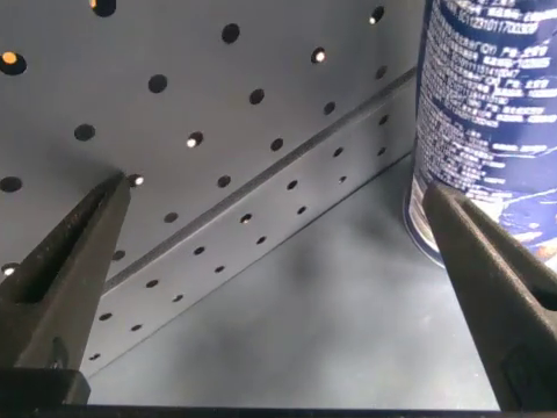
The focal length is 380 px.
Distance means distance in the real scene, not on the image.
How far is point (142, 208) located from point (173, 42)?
0.194 ft

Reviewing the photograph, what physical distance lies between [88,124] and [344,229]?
0.428ft

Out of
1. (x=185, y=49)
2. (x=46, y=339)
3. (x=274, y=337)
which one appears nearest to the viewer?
(x=46, y=339)

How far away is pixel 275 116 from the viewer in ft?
0.455

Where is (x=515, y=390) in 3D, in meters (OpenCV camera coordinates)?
(0.051, 0.039, 0.085)

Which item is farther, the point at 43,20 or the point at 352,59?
the point at 352,59

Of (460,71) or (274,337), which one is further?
(274,337)

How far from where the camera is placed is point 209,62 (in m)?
0.110

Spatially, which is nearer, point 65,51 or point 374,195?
point 65,51

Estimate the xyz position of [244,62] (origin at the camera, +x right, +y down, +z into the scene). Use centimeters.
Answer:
(-1.1, -4.5, 11.6)

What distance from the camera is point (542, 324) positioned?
7.8 centimetres

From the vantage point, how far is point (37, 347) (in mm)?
69

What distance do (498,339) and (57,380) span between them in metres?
0.093

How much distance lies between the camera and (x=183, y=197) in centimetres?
14.0

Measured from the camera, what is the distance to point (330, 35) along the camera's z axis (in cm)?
12.8

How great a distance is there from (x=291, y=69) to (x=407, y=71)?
62mm

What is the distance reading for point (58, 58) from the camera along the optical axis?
87 millimetres

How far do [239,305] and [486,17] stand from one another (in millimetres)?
148

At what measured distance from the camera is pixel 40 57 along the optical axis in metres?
0.084

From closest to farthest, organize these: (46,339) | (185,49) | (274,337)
1. (46,339)
2. (185,49)
3. (274,337)

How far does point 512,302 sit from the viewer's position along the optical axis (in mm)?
87

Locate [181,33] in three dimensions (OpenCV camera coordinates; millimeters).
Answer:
(-26, -47, 99)

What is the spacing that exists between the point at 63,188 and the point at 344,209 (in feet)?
0.438
